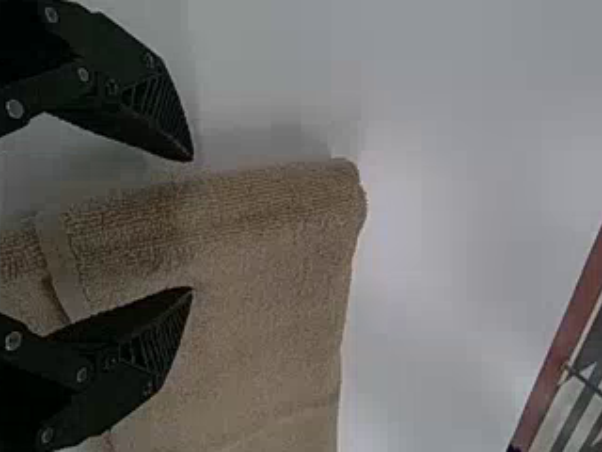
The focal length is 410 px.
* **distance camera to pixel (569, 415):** 144.8in
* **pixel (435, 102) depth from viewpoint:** 10.5in
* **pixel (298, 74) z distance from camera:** 8.6in
